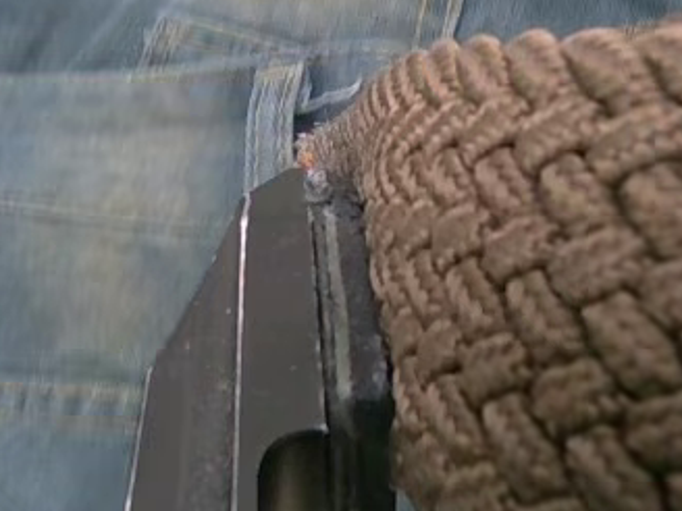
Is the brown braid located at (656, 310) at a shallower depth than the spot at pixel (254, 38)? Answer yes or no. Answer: Yes.
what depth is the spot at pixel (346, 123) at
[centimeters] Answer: Roughly 8.5 cm.
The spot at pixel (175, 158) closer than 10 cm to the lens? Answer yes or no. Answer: No.
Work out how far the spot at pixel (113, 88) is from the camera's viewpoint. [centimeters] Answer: Roughly 22.7 cm.
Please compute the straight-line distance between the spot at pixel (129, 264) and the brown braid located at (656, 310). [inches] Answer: Roughly 6.8 in.
